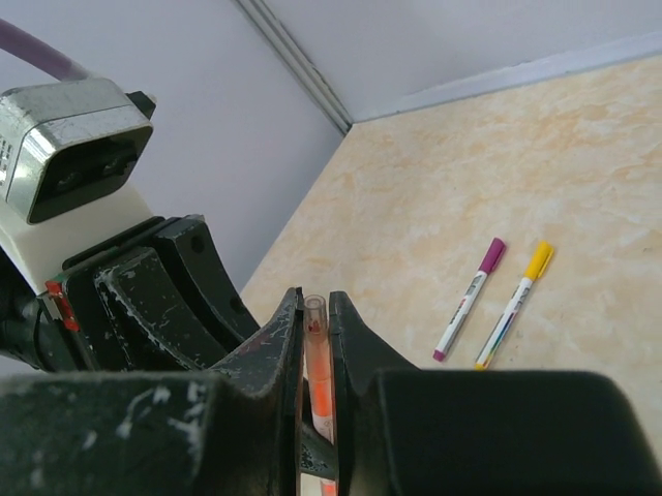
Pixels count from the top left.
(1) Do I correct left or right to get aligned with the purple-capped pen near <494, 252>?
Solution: The answer is right.
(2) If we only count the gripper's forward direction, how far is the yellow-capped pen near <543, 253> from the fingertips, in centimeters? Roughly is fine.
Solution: 16 cm.
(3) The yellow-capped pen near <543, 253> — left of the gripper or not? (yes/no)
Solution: No.
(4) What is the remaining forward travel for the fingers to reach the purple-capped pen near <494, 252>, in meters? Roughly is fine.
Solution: About 0.18 m along the axis.
